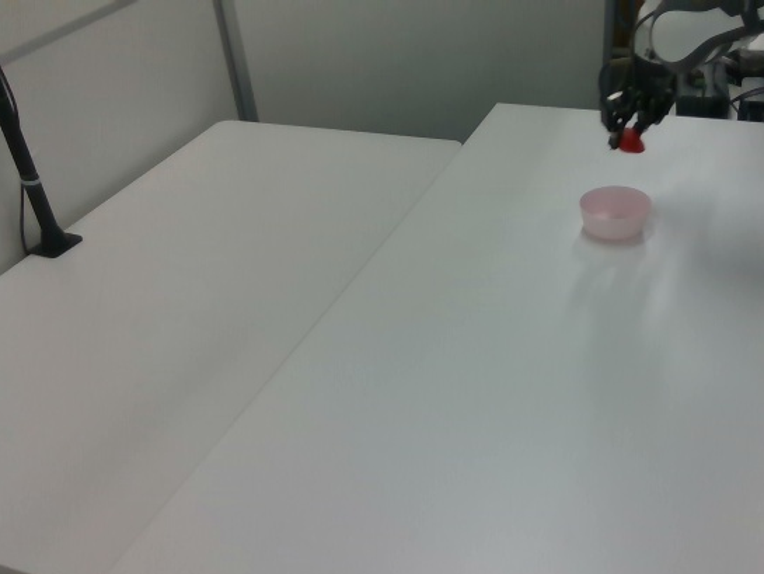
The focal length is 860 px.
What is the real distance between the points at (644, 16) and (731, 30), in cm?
21.0
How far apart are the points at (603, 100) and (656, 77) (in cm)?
9.2
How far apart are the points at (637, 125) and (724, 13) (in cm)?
36.5
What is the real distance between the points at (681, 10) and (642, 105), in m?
0.272
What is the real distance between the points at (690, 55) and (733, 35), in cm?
6.5
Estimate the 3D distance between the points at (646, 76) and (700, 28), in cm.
20.9
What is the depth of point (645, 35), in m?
1.280
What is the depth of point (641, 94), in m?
1.374
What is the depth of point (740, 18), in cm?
107.8
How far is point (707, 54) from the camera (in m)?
1.137
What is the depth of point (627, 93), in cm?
136.2
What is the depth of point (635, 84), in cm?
134.3
